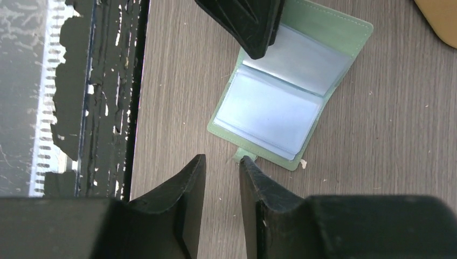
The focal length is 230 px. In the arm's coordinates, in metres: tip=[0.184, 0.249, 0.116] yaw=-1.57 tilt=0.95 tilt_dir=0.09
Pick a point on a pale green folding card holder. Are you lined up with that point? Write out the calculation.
Pale green folding card holder: at (281, 86)
Where the gripper would land, going straight down: (234, 155)
Error right in the picture ~ 0.050 m
Error up in the picture ~ 0.073 m
Picture right, in the arm's axes = (cos(yaw), sin(yaw)) = (cos(-1.57), sin(-1.57)) = (0.001, -1.000)
Picture up, in the arm's axes = (-sin(yaw), cos(yaw)) = (1.000, 0.001)
Move = error right * picture right + error up * picture up = 0.050 * (0.001, -1.000) + 0.073 * (1.000, 0.001) = (0.073, -0.050) m
Target = tip + move = (0.184, 0.249) + (0.073, -0.050) = (0.257, 0.199) m
Length of the move = sqrt(0.073**2 + (-0.050)**2) = 0.088 m
Lined up (within 0.02 m)? 0.088 >= 0.02, so no
